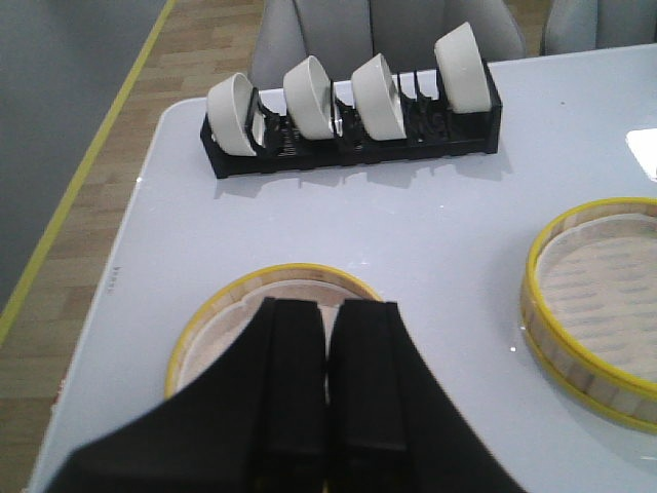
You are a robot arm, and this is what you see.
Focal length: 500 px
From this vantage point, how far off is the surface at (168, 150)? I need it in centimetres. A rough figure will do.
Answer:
80
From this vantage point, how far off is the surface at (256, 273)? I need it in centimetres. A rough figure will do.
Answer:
52
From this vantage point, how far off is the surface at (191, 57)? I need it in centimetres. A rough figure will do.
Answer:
275
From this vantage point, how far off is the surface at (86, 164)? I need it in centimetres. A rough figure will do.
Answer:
219
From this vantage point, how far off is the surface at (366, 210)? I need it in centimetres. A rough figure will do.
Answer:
65
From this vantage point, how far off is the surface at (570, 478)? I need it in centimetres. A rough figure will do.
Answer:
41
